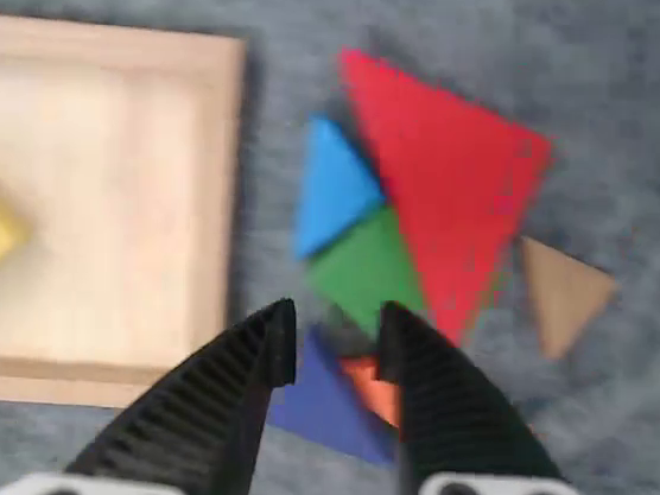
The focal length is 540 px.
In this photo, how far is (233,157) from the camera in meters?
0.16

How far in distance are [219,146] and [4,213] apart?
74mm

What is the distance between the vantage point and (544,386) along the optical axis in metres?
0.20

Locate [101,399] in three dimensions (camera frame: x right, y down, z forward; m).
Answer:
(-0.079, 0.053, 0.188)

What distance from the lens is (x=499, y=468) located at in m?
0.08

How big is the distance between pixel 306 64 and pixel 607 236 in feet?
0.36

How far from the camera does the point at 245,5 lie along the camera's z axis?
0.15m

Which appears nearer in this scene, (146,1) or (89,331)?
(146,1)

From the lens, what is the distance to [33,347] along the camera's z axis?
19.0cm

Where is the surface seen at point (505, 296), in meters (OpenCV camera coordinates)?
(0.059, 0.016, 0.186)

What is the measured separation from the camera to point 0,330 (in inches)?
7.38

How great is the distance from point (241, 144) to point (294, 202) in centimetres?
2.5

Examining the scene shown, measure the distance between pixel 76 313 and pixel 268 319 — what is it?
0.10 metres

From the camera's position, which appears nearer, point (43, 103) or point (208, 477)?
point (208, 477)

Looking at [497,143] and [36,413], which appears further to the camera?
[36,413]

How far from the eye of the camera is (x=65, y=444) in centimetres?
20.4

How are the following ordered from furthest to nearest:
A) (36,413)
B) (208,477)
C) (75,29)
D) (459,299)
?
(36,413) → (459,299) → (75,29) → (208,477)

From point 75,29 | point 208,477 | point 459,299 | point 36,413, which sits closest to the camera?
point 208,477

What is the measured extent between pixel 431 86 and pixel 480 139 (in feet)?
0.07

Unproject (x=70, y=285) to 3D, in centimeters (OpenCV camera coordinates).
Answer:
(-8.8, 1.3, 18.1)

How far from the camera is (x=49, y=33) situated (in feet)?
0.48

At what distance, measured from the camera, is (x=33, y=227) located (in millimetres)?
174

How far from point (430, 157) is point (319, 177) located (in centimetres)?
3.3
